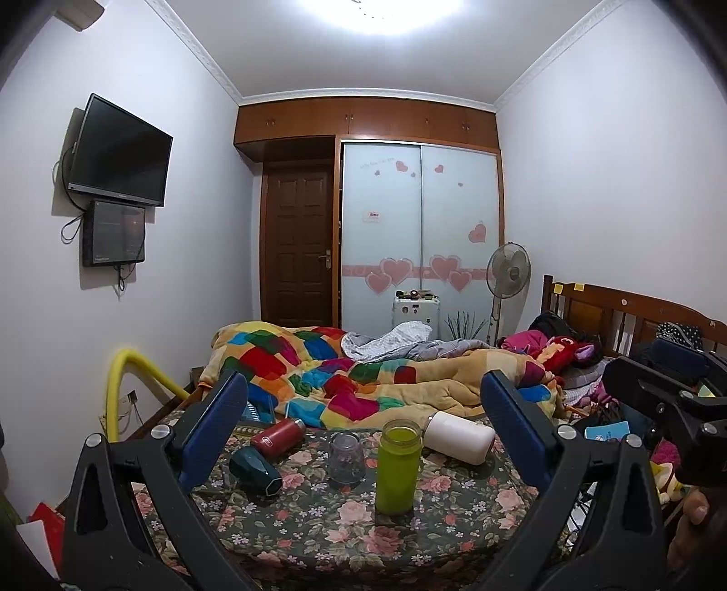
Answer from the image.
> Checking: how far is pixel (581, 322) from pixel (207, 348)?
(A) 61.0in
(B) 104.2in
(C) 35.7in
B
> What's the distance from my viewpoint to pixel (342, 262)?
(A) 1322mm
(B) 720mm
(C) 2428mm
C
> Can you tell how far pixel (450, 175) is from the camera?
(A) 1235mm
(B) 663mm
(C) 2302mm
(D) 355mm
C
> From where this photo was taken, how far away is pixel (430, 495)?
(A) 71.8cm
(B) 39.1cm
B
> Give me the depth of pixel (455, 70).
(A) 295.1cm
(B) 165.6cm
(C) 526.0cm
B
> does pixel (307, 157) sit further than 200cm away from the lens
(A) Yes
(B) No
A
